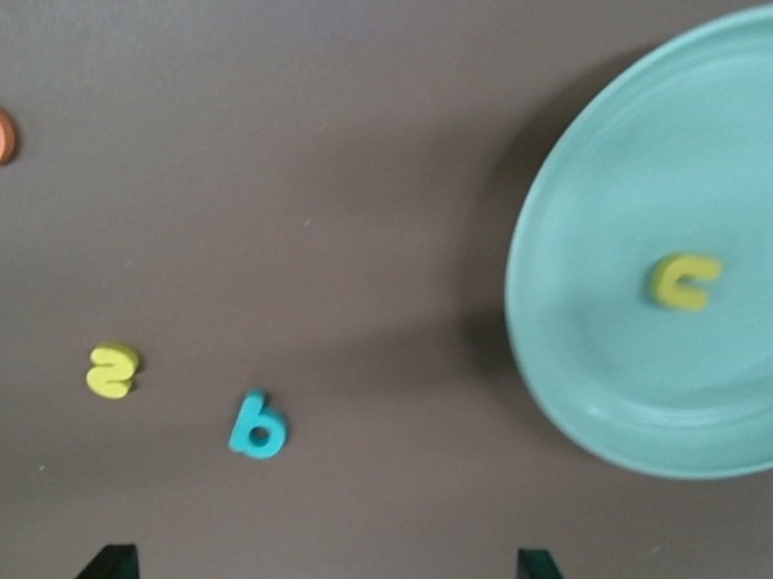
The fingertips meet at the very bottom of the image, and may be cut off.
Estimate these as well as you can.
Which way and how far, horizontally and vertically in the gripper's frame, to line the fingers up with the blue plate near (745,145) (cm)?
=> Right 16.3 cm, up 12.3 cm.
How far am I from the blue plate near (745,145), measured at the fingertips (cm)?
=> 23.2 cm.
